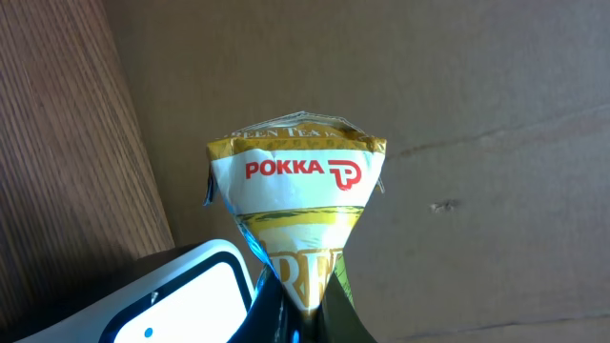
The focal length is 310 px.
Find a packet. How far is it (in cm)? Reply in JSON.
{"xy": [295, 166], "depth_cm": 9.4}
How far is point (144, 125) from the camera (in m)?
0.27
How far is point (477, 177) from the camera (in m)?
0.23
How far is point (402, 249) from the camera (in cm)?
24.7
